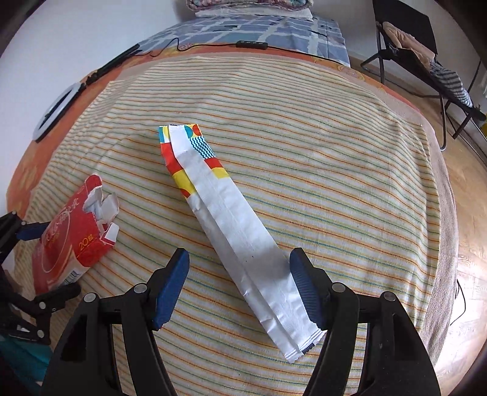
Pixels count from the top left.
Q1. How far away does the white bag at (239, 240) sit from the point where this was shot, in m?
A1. The range from the camera to the white bag at (239, 240) is 0.119 metres.

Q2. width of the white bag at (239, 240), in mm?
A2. The physical width of the white bag at (239, 240) comes out to 36 millimetres.

